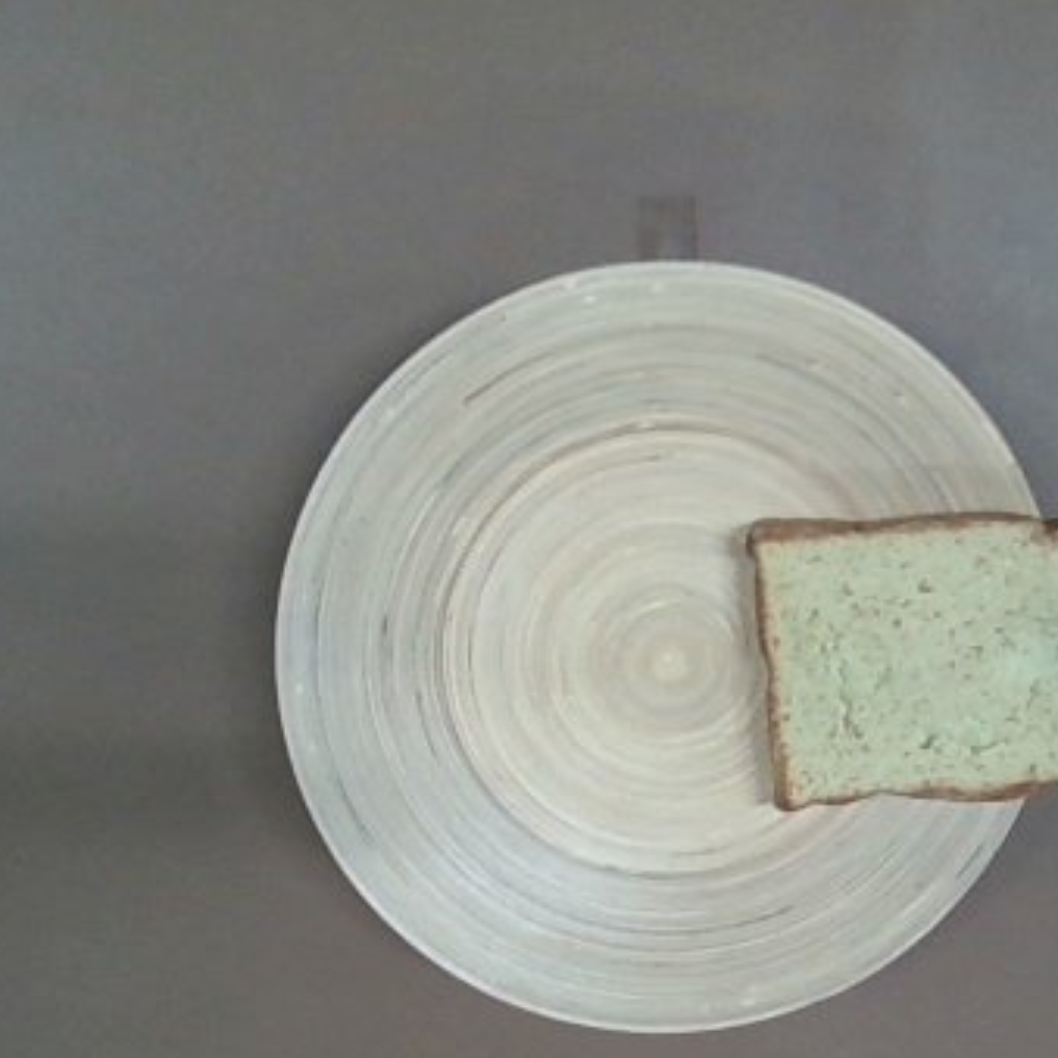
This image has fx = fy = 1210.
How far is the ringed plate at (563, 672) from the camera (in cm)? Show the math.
Real size ≈ 30.3 cm
Edge pixels: (626, 1031), (673, 262)
Apparent size = √((673 - 626)² + (1031 - 262)²) = 770 px
Depth = focal length · real size / apparent size = 1210 · 30.3 / 770 = 47.6 cm
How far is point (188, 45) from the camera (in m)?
0.43
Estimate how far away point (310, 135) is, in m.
0.44
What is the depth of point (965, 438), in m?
0.45
